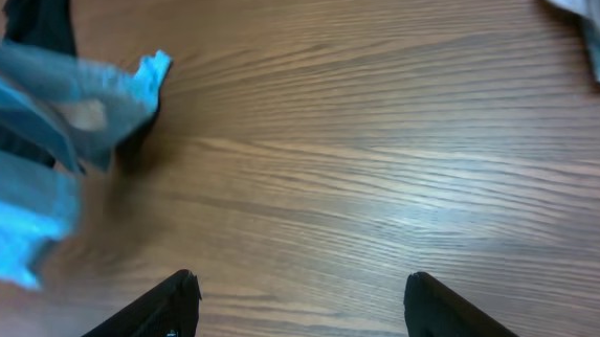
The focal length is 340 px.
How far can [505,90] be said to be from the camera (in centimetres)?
30.8

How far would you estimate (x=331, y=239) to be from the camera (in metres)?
0.34

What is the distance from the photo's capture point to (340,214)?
345mm

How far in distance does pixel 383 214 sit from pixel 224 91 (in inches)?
9.84

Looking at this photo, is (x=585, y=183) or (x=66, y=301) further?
(x=66, y=301)

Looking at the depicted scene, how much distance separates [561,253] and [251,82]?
355 millimetres

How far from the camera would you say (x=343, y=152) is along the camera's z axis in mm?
356

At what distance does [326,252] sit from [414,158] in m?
0.13

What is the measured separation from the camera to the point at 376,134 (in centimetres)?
34.7

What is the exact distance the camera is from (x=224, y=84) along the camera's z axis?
0.43 m

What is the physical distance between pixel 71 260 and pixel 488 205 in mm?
531

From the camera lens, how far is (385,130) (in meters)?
0.34

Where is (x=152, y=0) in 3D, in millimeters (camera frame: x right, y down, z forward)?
(-230, -262, 524)

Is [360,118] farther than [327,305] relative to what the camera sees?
Yes

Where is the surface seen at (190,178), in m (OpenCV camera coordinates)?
(-0.138, 0.012, 0.426)

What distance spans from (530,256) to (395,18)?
0.27m

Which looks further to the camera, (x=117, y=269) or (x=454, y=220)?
(x=117, y=269)

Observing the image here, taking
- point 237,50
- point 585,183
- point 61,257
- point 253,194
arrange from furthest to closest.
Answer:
point 61,257
point 237,50
point 253,194
point 585,183

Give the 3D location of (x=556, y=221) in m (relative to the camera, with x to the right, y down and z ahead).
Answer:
(0.210, 0.043, 0.275)

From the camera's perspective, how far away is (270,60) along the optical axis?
16.35 inches

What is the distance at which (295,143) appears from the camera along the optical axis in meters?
0.38

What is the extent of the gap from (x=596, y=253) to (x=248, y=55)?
39.9cm

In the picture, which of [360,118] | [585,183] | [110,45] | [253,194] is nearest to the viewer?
[585,183]
